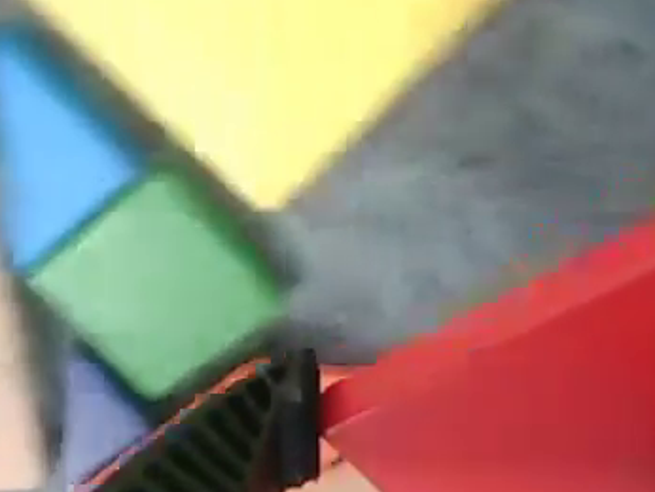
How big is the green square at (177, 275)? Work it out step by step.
Real size ≈ 3.7 cm
Opposite edges: (94, 347), (237, 224)
Size in the image = √((237 - 94)² + (347 - 224)²) = 189 px
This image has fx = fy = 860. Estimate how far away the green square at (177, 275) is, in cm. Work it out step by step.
Distance from the camera = focal length · real size / size in the image = 860 · 3.7 / 189 = 16.8 cm
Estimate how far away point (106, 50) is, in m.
0.149
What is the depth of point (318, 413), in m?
0.114
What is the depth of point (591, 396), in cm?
10.9
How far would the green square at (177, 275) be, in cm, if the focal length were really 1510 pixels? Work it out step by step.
Distance from the camera = focal length · real size / size in the image = 1510 · 3.7 / 189 = 29.6 cm
